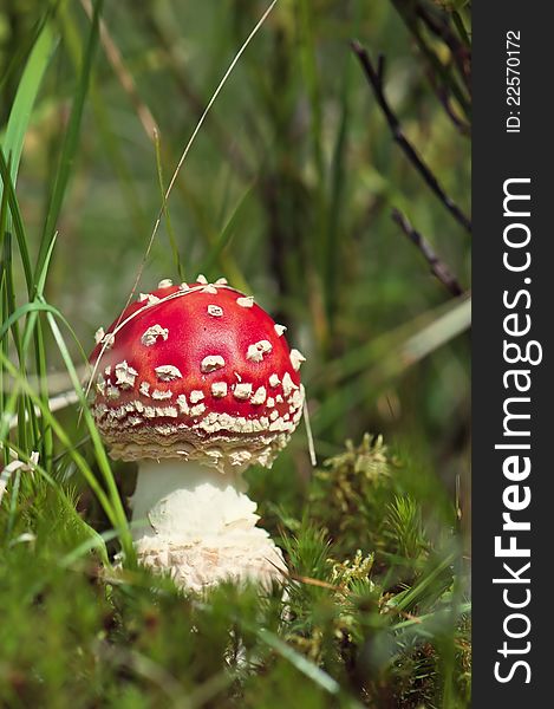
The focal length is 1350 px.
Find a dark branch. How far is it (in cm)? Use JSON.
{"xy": [401, 135], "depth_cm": 48.4}
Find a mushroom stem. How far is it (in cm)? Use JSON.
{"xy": [200, 526], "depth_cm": 42.0}
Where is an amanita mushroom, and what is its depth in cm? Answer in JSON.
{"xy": [197, 424], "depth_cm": 39.9}
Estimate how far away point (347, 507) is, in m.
0.476
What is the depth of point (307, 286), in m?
0.631
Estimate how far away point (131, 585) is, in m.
0.360
